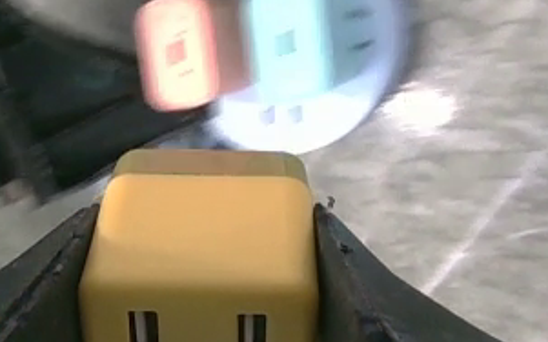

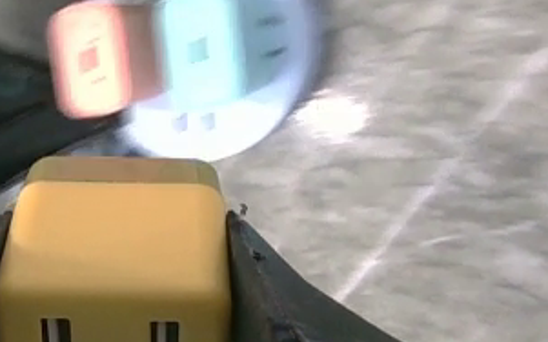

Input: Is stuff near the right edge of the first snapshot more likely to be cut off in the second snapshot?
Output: no
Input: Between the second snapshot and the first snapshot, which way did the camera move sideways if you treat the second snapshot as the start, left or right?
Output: left
